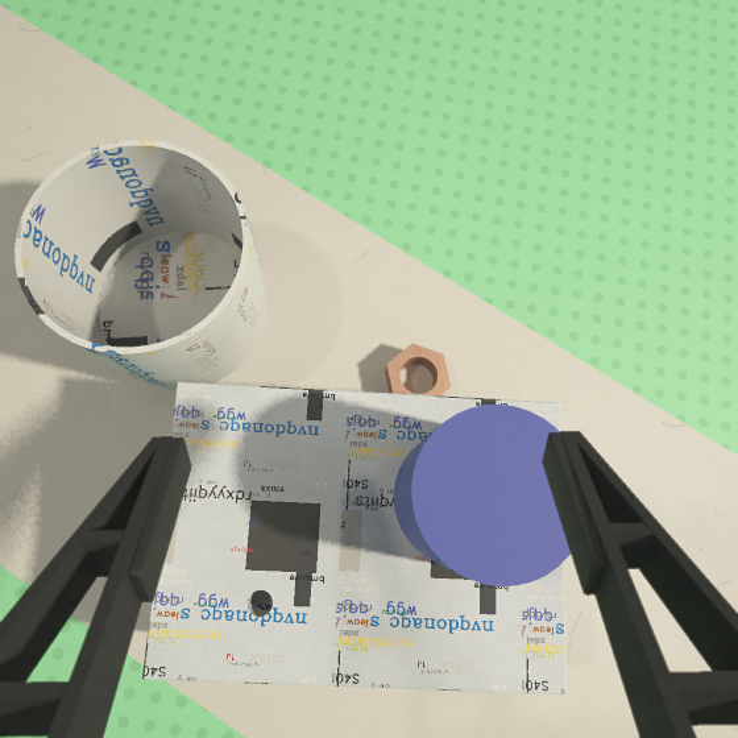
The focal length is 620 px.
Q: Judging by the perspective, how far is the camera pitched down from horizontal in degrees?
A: 77°
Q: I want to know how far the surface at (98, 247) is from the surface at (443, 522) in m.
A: 0.20 meters
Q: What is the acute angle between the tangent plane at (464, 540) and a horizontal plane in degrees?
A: 0°
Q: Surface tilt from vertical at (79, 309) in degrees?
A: 2°
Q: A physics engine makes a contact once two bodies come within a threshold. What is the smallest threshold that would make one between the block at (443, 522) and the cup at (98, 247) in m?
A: 0.01 meters
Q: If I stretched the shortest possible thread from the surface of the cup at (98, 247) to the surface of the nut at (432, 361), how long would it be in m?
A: 0.06 meters
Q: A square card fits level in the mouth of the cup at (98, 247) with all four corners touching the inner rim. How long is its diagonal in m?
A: 0.08 meters
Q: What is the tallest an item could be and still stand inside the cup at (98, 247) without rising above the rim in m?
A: 0.07 meters
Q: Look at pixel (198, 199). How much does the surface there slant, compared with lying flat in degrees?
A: 89°
